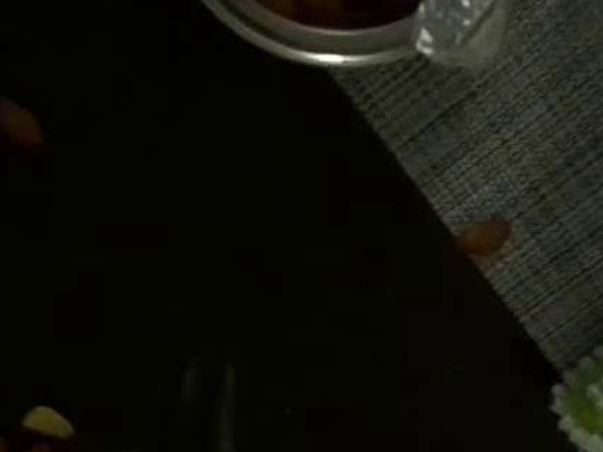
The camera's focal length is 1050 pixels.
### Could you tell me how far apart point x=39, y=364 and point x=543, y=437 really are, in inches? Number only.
7.0

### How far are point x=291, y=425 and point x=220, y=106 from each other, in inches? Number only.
4.5

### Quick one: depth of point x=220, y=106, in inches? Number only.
12.5

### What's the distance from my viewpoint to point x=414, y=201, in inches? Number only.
13.1

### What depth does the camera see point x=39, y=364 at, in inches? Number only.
13.6

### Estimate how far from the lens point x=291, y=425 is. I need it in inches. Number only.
14.2

